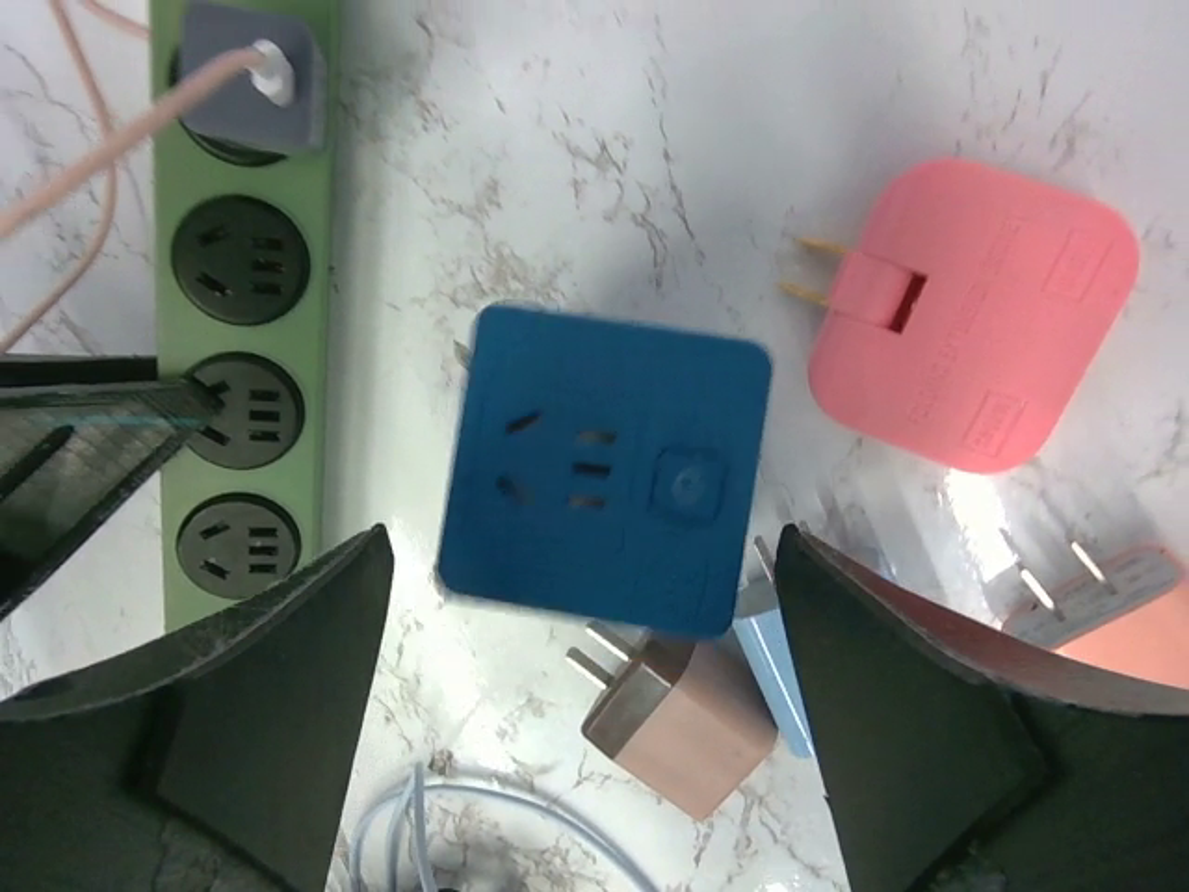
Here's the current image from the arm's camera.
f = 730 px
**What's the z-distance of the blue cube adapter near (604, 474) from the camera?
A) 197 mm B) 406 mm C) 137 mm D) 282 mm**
C

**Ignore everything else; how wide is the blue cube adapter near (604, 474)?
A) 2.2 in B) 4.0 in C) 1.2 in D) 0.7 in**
A

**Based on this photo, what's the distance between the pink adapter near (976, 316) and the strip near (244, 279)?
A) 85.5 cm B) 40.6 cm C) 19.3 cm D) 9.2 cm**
C

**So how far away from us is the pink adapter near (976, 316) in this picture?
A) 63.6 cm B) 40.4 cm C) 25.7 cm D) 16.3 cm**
D

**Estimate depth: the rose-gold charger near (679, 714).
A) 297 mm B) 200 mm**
B

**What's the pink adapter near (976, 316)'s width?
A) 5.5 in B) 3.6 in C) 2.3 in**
C

